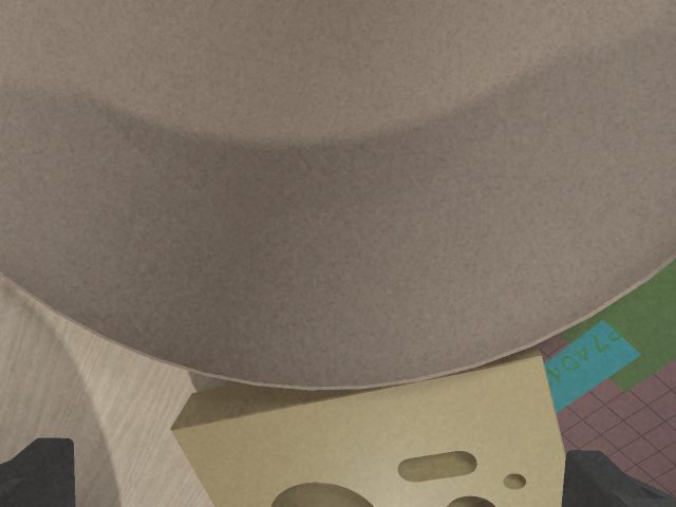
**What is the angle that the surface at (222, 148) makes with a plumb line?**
90°

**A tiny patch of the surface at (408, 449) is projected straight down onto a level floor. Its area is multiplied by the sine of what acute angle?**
90°

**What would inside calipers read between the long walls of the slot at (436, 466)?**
1 cm

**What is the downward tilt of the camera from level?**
65°

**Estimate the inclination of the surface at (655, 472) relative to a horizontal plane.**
0°

